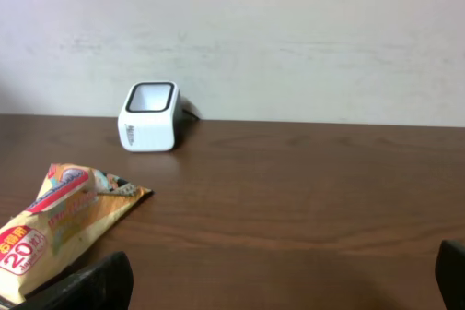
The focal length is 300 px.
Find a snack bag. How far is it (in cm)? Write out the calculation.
Location: (87, 196)
Endpoints: (29, 206), (77, 258)
Span in pixels = sqrt((77 - 29)**2 + (258 - 206)**2) = 71 px
Actual span ~ 6.6 cm
Distance = focal length * actual span / span in pixels = 300 * 6.6 / 71 = 27.9 cm
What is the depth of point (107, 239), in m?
0.327
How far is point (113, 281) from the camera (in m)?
0.083
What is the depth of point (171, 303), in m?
0.264
